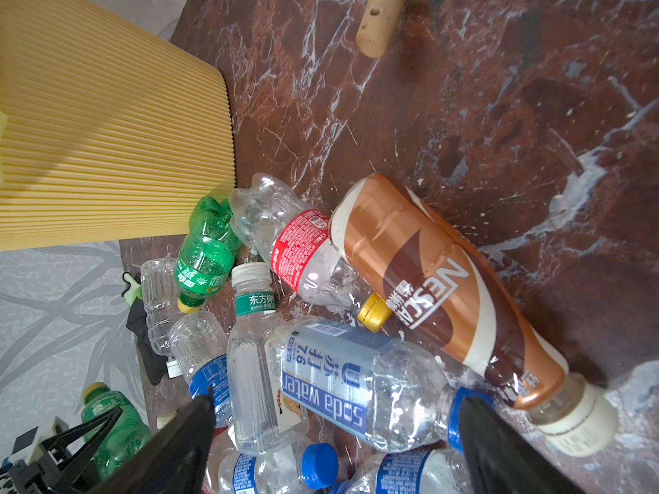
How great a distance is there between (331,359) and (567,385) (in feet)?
0.41

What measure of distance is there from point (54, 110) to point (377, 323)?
292mm

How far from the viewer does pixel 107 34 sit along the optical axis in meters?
0.26

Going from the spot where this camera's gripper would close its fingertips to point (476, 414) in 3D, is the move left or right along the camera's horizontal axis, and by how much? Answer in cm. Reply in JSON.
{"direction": "right", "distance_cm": 4.4}

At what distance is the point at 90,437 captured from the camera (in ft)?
1.16

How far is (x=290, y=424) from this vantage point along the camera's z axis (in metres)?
0.25

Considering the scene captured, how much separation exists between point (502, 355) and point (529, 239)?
0.07 meters

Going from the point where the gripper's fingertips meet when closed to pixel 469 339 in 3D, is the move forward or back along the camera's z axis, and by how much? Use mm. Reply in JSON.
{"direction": "forward", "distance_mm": 44}

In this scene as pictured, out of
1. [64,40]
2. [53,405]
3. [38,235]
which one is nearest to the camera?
[64,40]

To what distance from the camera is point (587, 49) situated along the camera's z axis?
0.457ft

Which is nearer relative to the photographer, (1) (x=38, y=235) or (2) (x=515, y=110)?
(2) (x=515, y=110)

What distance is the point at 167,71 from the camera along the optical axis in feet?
0.97

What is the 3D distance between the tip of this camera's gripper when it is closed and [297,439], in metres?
0.21

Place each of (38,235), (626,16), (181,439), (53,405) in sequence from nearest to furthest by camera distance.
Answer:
1. (181,439)
2. (626,16)
3. (38,235)
4. (53,405)

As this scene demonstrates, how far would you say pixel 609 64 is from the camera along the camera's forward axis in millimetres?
134

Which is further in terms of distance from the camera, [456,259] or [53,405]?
[53,405]

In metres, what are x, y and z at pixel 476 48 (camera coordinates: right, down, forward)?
(0.091, -0.115, 0.172)

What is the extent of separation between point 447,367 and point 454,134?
0.487 ft

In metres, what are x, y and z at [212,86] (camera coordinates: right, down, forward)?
(-0.140, -0.180, 0.336)

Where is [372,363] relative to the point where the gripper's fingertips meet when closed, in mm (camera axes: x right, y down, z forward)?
(26, 17, 79)

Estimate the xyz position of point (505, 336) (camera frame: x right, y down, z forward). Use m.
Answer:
(0.087, 0.041, 0.135)

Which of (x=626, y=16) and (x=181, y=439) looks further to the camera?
(x=626, y=16)

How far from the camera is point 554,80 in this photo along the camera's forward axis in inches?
5.84

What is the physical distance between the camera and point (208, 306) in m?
0.42

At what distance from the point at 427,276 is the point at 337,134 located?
155 millimetres

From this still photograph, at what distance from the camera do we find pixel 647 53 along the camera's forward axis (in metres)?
0.13

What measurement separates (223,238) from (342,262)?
162 mm
